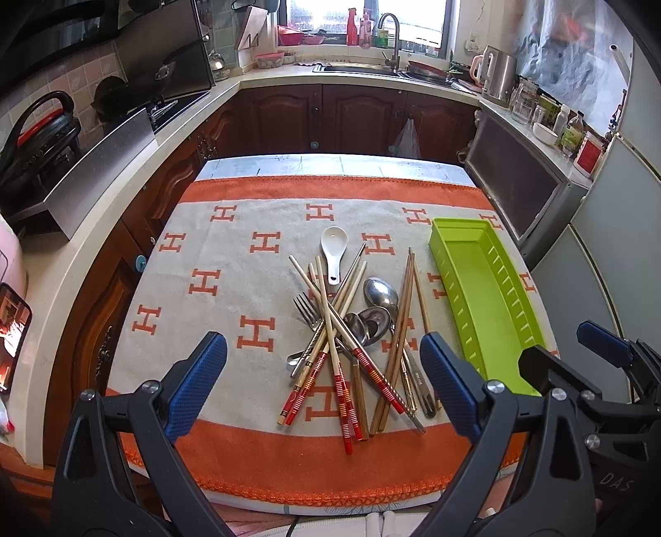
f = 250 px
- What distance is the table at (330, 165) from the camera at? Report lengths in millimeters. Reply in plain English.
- The range from the camera to the table at (330, 165) is 541 mm.
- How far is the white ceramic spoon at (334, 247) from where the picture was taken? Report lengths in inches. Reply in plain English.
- Along the camera's viewing axis, the white ceramic spoon at (334, 247) is 15.1 in out.
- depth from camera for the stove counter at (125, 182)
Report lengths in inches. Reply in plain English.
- The stove counter at (125, 182) is at a depth of 13.9 in.
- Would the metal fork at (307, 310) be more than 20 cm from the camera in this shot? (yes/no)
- Yes.
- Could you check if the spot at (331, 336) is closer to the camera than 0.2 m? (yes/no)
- No.
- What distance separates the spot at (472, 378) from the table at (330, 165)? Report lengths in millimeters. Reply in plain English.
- Straight-line distance, the spot at (472, 378) to the table at (330, 165): 533 mm.
